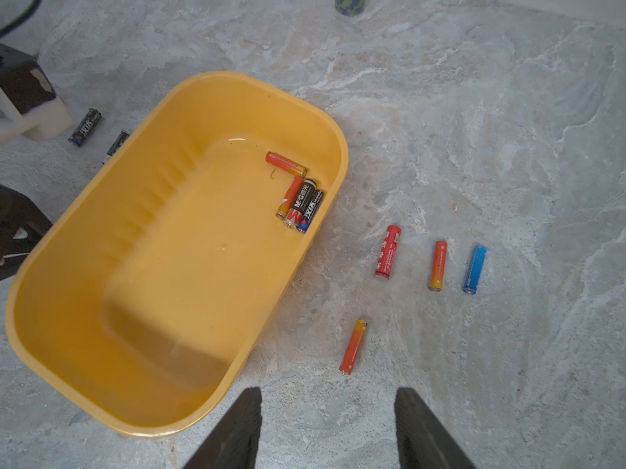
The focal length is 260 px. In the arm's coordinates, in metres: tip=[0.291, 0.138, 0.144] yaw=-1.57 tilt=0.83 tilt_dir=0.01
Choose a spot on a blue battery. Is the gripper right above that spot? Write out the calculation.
Blue battery: pixel (473, 269)
Going straight down, the gripper lands at: (329, 375)
Gap right in the picture: about 0.132 m
Gap up in the picture: about 0.084 m
Picture right, in the arm's axes = (cos(yaw), sin(yaw)) = (cos(-1.57), sin(-1.57)) = (0.001, -1.000)
Picture up, in the arm's axes = (-sin(yaw), cos(yaw)) = (1.000, 0.001)
Move = gap right * picture right + gap up * picture up = 0.132 * (0.001, -1.000) + 0.084 * (1.000, 0.001) = (0.084, -0.132) m
Target = tip + move = (0.291, 0.138) + (0.084, -0.132) = (0.375, 0.006) m
Distance to move = sqrt(0.084^2 + (-0.132)^2) = 0.156 m
Lined up (within 0.02 m)? 0.156 >= 0.02, so no
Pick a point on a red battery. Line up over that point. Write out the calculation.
Red battery: pixel (387, 251)
Going straight down, the gripper lands at: (329, 375)
Gap right in the picture: about 0.053 m
Gap up in the picture: about 0.098 m
Picture right, in the arm's axes = (cos(yaw), sin(yaw)) = (cos(-1.57), sin(-1.57)) = (0.001, -1.000)
Picture up, in the arm's axes = (-sin(yaw), cos(yaw)) = (1.000, 0.001)
Move = gap right * picture right + gap up * picture up = 0.053 * (0.001, -1.000) + 0.098 * (1.000, 0.001) = (0.098, -0.053) m
Target = tip + move = (0.291, 0.138) + (0.098, -0.053) = (0.389, 0.085) m
Distance to move = sqrt(0.098^2 + (-0.053)^2) = 0.111 m
Lined up before the move (within 0.02 m)? 0.111 >= 0.02, so no
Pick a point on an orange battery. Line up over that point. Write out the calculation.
Orange battery: pixel (353, 346)
Going straight down, the gripper lands at: (329, 375)
Gap right in the picture: about 0.020 m
Gap up in the picture: about 0.021 m
Picture right, in the arm's axes = (cos(yaw), sin(yaw)) = (cos(-1.57), sin(-1.57)) = (0.001, -1.000)
Picture up, in the arm's axes = (-sin(yaw), cos(yaw)) = (1.000, 0.001)
Move = gap right * picture right + gap up * picture up = 0.020 * (0.001, -1.000) + 0.021 * (1.000, 0.001) = (0.021, -0.020) m
Target = tip + move = (0.291, 0.138) + (0.021, -0.020) = (0.312, 0.118) m
Distance to move = sqrt(0.021^2 + (-0.020)^2) = 0.029 m
Lined up before the move (within 0.02 m)? 0.029 >= 0.02, so no
